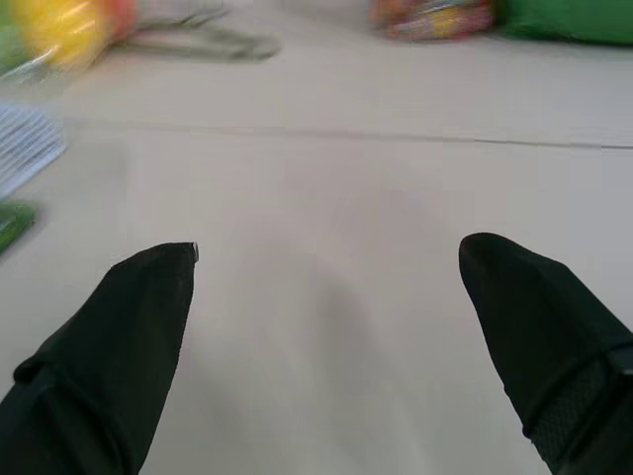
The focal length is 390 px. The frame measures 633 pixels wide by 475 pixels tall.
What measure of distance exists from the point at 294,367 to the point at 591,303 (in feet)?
0.328

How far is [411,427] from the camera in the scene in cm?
12.0

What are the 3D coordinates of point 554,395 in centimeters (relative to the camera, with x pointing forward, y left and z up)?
(6.6, -4.2, -2.7)

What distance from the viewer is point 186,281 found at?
0.093m

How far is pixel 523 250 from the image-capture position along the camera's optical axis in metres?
0.081

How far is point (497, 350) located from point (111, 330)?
76 millimetres

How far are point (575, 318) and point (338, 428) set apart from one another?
0.085 metres

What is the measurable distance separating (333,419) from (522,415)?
0.068 meters

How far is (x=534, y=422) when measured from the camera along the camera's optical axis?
2.76 inches

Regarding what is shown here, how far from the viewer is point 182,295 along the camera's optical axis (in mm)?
89

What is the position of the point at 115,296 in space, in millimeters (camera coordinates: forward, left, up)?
(68, 34, -10)

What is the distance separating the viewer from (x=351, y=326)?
0.152 m

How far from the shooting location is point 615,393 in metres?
0.057

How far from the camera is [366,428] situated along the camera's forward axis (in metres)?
0.123

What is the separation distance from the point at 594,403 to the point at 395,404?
7.5 cm

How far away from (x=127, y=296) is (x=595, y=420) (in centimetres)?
7.9

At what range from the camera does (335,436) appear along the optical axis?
0.122 metres

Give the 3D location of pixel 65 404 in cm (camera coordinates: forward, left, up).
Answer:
(6.1, 3.9, -2.6)
